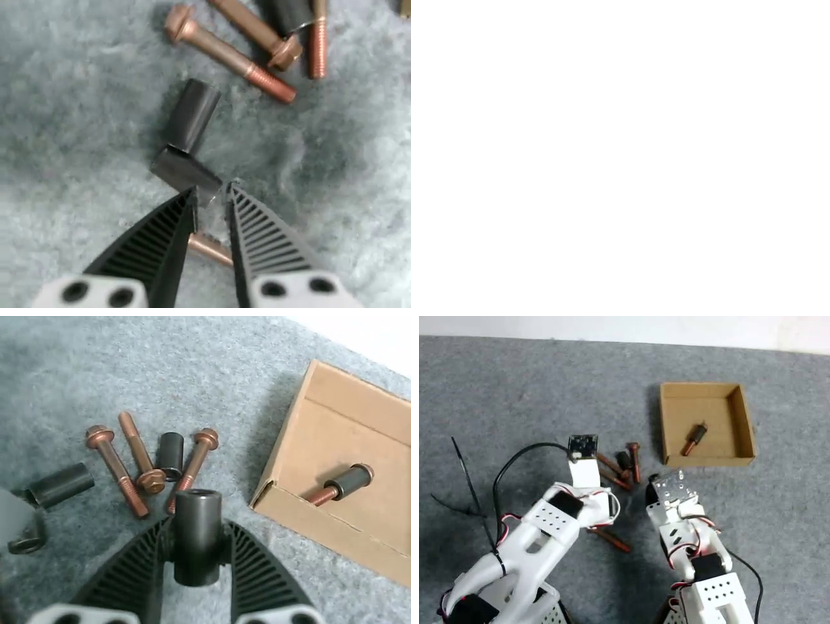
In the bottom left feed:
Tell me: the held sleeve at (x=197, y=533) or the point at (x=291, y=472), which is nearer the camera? The held sleeve at (x=197, y=533) is in front.
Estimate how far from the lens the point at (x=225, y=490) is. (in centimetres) About 21.1 centimetres from the camera.
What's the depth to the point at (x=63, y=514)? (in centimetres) I'd say 17.7 centimetres.
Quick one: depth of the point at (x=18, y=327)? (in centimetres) About 25.3 centimetres from the camera.
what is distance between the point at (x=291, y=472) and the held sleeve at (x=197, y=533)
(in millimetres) Just about 139 millimetres.
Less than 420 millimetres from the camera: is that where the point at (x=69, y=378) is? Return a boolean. true
